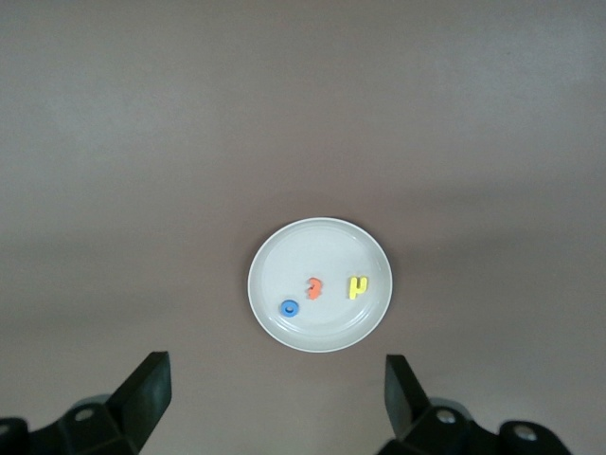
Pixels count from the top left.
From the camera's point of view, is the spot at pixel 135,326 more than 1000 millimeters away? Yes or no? No
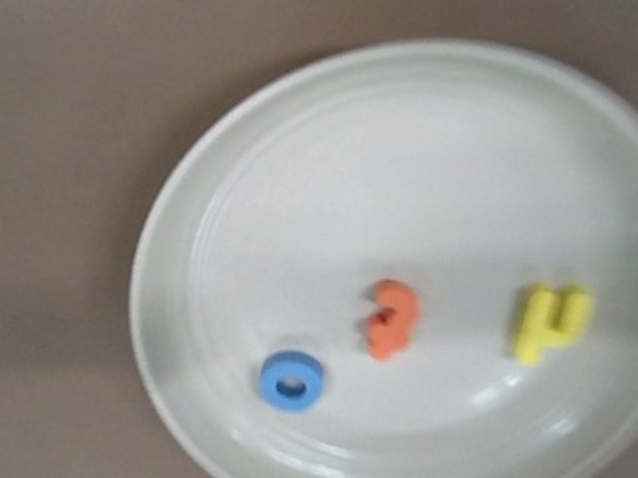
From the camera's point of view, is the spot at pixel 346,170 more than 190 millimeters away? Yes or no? Yes
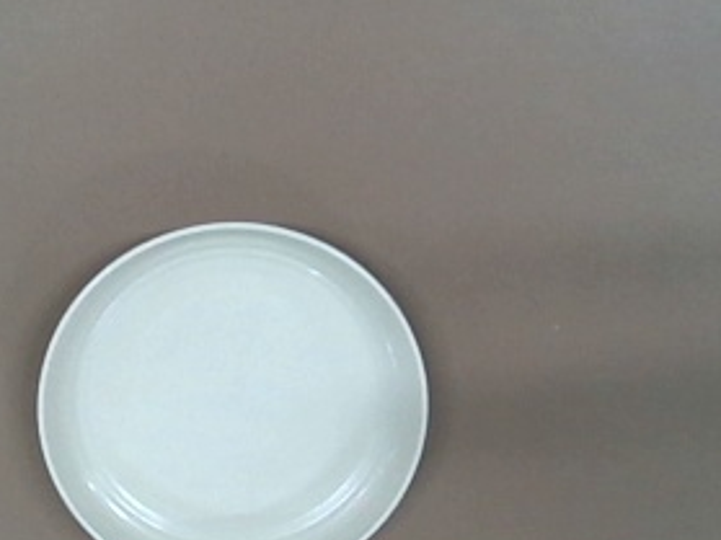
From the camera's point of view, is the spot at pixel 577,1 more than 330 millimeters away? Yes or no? Yes
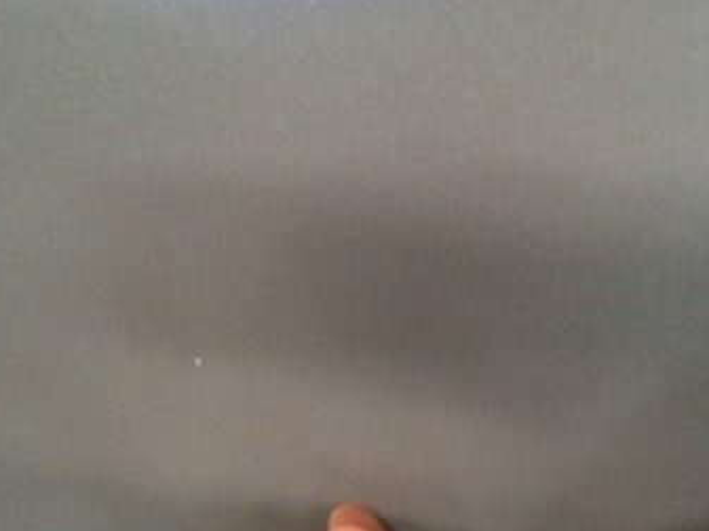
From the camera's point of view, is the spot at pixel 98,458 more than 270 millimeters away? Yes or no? No
